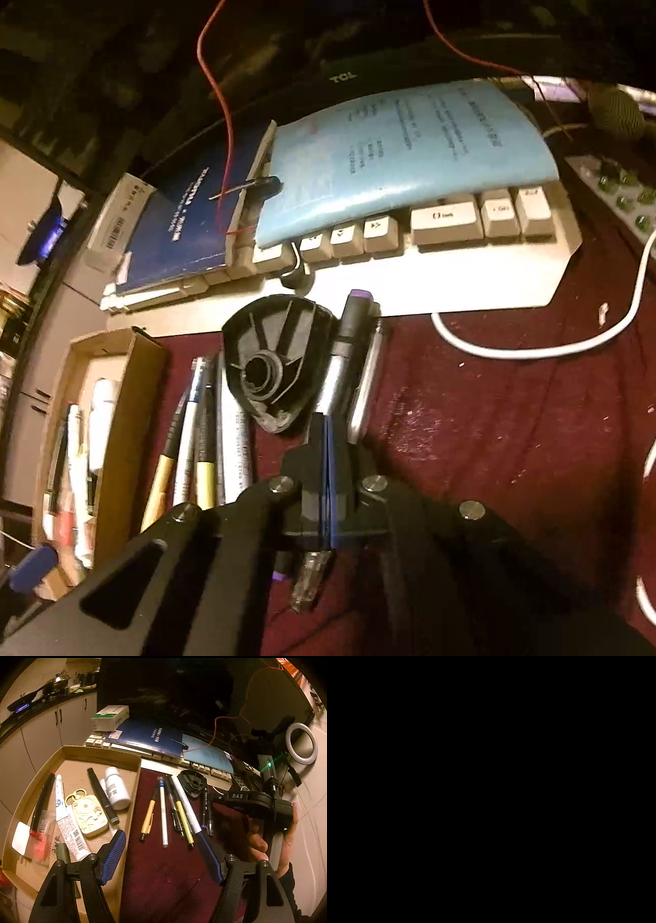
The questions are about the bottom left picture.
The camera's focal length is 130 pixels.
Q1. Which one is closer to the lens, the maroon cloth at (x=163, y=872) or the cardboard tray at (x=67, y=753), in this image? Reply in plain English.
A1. Looks like the maroon cloth.

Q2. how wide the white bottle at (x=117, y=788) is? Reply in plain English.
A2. I'd estimate 35mm.

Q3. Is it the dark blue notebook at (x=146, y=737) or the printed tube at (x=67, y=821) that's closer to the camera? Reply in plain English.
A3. The printed tube is nearer.

